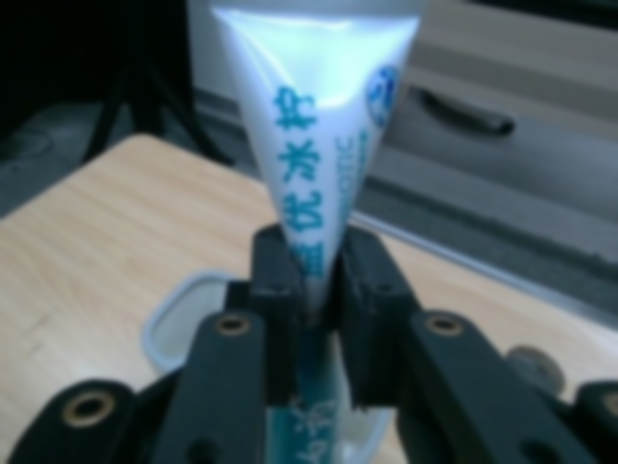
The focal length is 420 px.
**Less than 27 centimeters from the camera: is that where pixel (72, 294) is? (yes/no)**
No.

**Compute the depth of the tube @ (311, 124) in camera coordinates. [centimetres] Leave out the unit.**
8.1

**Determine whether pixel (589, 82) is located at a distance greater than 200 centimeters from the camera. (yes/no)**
No.

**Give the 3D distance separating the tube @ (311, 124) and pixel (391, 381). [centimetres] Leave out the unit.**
5.1

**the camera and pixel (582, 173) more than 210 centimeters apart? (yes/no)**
No.

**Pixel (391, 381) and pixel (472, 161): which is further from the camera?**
pixel (472, 161)

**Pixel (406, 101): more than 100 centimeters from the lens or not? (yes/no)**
Yes.

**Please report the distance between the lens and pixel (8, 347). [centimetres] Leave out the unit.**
34.2

